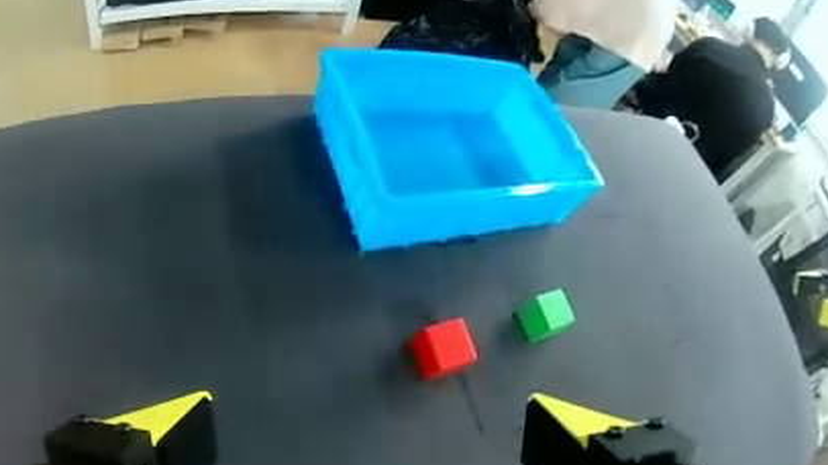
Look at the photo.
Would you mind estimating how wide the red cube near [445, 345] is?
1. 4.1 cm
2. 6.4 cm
1. 4.1 cm
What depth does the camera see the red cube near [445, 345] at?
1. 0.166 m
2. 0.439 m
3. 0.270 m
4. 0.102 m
3. 0.270 m
